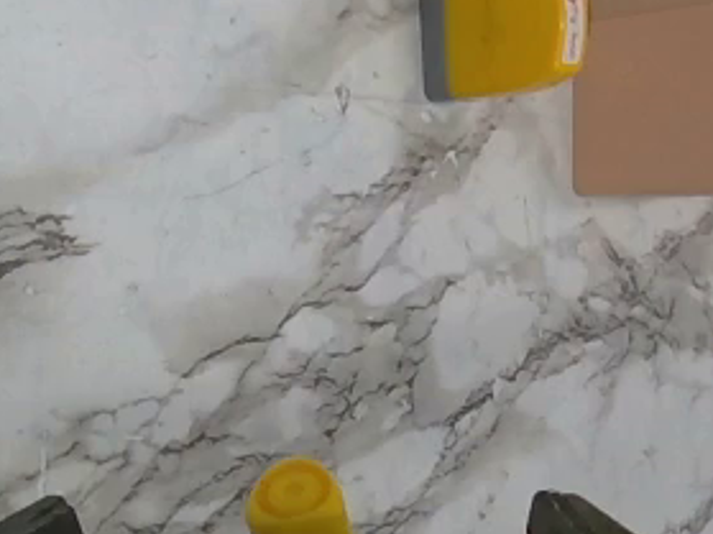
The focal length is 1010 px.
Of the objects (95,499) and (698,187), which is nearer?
(95,499)

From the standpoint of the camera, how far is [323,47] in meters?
0.315

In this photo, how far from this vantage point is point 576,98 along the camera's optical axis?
16.40 inches

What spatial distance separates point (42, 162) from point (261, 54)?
79mm

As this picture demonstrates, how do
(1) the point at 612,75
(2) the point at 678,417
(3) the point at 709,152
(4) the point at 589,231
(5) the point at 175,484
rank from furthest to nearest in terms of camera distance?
(2) the point at 678,417 → (4) the point at 589,231 → (1) the point at 612,75 → (3) the point at 709,152 → (5) the point at 175,484

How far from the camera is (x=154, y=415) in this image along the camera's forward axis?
27.1 cm

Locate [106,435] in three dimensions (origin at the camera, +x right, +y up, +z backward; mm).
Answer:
(-66, -44, -260)

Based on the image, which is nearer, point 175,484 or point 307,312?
point 175,484

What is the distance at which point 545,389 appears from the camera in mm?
413

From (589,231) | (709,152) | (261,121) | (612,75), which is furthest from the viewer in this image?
(589,231)

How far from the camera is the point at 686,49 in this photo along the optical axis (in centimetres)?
38.3

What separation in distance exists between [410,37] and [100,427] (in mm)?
168

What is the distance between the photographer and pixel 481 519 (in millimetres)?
384

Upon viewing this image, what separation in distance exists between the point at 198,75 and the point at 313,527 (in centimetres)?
18.5

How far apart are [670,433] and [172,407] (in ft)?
1.015

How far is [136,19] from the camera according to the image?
0.266 m

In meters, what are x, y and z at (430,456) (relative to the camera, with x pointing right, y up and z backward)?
(0.027, -0.069, -0.360)

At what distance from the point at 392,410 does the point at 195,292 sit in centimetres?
9.5

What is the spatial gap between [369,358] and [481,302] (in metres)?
0.064

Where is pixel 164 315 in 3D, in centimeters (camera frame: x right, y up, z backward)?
(-5.2, -1.3, -27.3)

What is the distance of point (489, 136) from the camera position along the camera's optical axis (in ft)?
1.243

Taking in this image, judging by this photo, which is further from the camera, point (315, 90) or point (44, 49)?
point (315, 90)

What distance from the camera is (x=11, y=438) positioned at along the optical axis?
0.240m
